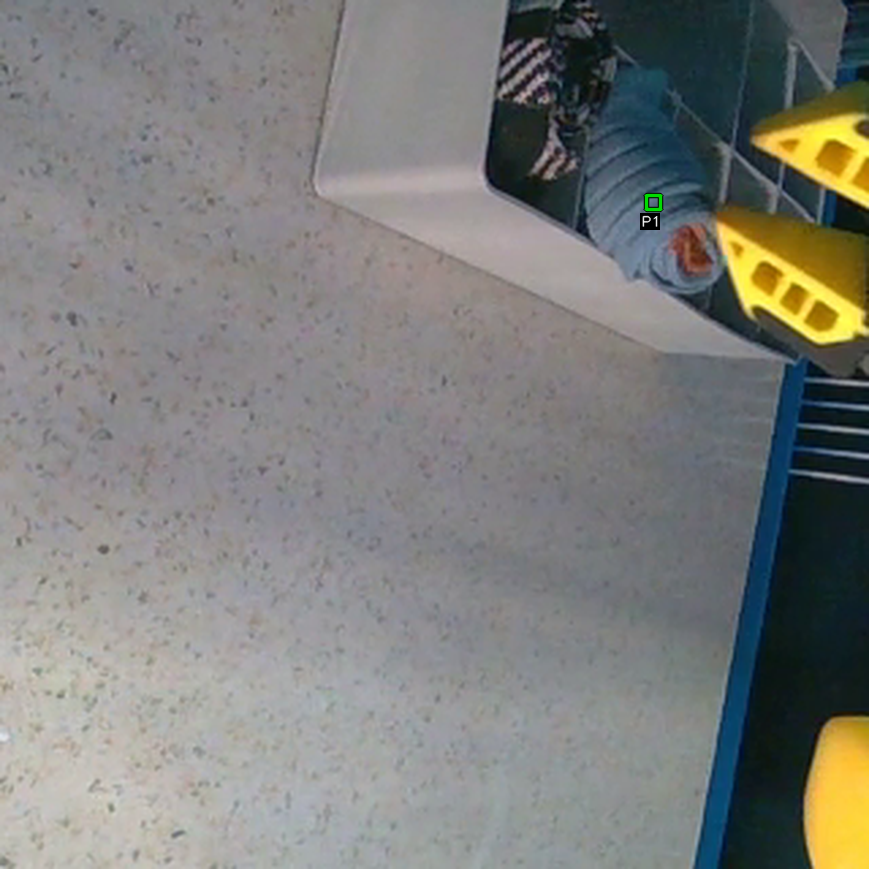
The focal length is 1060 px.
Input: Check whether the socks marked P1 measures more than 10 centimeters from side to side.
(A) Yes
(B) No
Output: B
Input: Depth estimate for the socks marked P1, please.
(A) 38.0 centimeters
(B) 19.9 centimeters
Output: A
